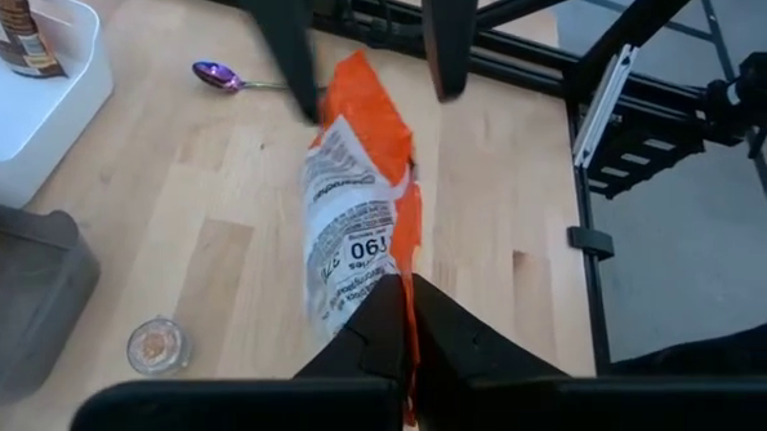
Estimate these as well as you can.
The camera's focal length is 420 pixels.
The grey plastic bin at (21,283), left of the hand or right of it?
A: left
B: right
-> A
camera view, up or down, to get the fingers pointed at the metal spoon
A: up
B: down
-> A
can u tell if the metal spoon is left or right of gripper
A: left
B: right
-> A
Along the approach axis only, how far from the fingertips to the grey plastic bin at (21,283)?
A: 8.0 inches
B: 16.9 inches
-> A
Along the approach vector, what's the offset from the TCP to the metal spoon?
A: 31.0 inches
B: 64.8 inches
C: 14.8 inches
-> C
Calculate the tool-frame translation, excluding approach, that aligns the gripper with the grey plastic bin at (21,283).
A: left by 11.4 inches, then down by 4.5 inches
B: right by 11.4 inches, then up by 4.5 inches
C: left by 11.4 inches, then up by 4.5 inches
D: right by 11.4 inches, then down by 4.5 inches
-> A
